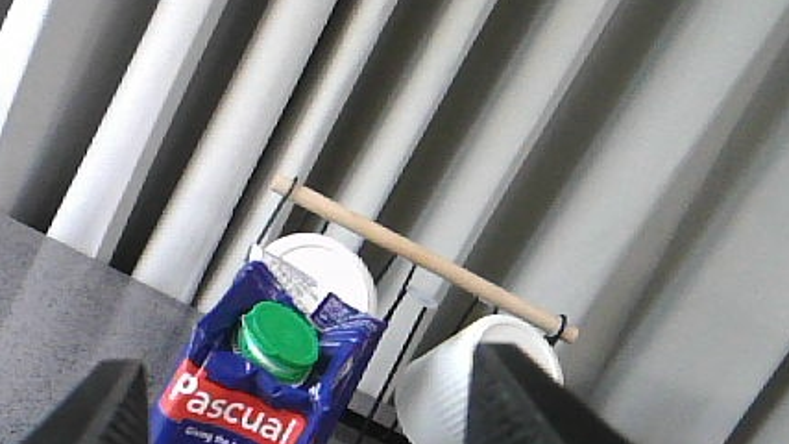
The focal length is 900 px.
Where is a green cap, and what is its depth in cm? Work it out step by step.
Position in the image: (279, 341)
Endpoints: (244, 315), (312, 362)
Apparent size = sqrt((312 - 244)^2 + (362 - 315)^2) = 83 px
Actual size ≈ 3.0 cm
Depth = focal length * actual size / apparent size = 900 * 3.0 / 83 = 32.5 cm
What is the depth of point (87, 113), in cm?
82.3
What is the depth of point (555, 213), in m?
0.809
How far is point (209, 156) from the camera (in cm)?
79.8
